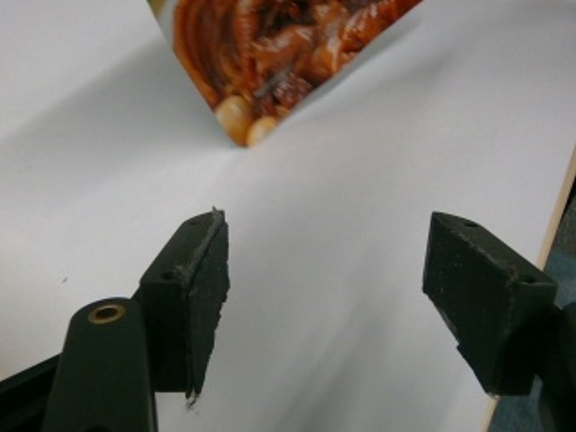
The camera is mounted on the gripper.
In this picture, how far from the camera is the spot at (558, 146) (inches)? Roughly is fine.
8 inches

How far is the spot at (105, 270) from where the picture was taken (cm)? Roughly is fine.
18 centimeters

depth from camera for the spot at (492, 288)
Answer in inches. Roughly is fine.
3 inches

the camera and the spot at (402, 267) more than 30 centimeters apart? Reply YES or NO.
NO

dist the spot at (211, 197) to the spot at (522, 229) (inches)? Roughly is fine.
6 inches

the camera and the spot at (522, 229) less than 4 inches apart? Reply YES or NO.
NO

